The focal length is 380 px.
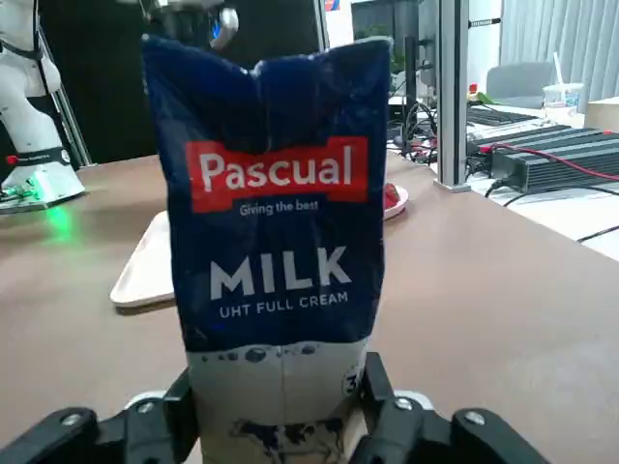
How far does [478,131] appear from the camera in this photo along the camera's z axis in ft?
3.026

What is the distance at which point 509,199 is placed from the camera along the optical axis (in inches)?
25.15

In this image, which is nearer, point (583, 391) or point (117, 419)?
point (117, 419)

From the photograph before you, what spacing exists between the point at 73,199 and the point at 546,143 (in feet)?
3.979

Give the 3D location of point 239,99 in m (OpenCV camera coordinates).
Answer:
(-0.017, -0.031, 0.087)

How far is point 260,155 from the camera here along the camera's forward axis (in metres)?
0.092

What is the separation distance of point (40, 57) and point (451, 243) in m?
1.137

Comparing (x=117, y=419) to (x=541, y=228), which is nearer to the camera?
(x=117, y=419)

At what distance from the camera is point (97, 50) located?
1.474 meters

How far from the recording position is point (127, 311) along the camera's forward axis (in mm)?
458

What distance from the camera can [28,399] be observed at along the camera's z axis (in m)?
0.338

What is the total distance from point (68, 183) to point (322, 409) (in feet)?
3.957

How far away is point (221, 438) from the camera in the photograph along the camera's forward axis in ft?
0.374

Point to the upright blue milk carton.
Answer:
[276,251]

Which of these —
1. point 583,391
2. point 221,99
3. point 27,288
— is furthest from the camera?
point 27,288

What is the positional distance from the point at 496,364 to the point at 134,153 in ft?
5.595

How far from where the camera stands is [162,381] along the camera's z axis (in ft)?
1.102

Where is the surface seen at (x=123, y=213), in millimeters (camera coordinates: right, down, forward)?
(-440, -48, 875)
